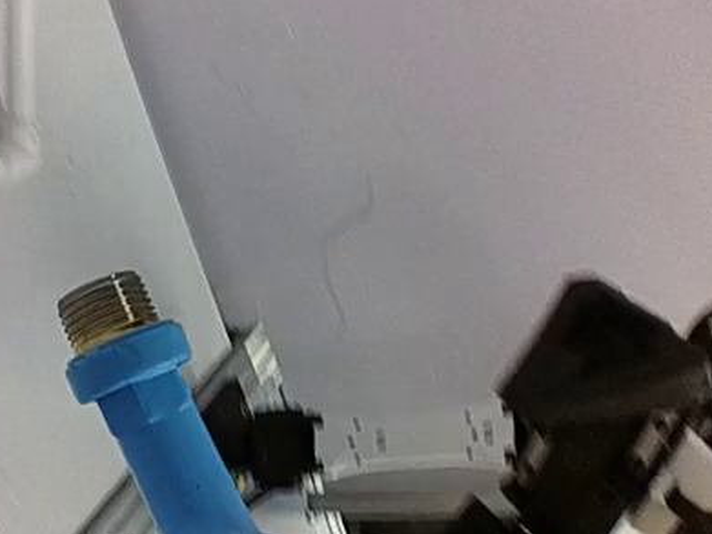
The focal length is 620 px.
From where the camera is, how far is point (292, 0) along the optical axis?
0.627 meters

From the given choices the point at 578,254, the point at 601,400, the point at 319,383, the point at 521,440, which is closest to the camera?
the point at 601,400

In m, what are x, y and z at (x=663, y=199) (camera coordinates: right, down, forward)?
(0.342, -0.070, 0.629)

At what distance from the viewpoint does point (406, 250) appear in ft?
2.359

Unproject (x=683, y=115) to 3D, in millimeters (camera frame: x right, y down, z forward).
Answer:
(352, -153, 586)

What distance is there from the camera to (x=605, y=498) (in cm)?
23.2

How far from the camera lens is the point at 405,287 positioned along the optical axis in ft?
2.424

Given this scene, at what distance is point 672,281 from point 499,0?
1.204 feet

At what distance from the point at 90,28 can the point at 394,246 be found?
16.69 inches

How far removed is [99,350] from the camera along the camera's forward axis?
0.129m

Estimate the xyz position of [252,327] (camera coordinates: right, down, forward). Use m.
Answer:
(-0.136, 0.080, 0.809)

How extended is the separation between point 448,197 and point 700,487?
19.27 inches

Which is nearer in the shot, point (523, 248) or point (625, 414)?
point (625, 414)

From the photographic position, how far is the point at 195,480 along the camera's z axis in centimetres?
12.9

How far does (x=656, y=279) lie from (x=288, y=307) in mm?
453

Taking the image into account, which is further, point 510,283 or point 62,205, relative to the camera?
point 510,283

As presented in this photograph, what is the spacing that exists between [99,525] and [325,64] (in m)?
0.523

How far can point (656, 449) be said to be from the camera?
228 millimetres

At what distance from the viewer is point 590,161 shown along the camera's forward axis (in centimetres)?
63.2

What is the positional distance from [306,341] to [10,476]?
437mm

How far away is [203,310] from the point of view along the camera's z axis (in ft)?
2.418

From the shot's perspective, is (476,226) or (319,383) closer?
(476,226)

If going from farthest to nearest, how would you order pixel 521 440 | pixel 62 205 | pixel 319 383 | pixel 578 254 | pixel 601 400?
pixel 319 383
pixel 578 254
pixel 62 205
pixel 521 440
pixel 601 400
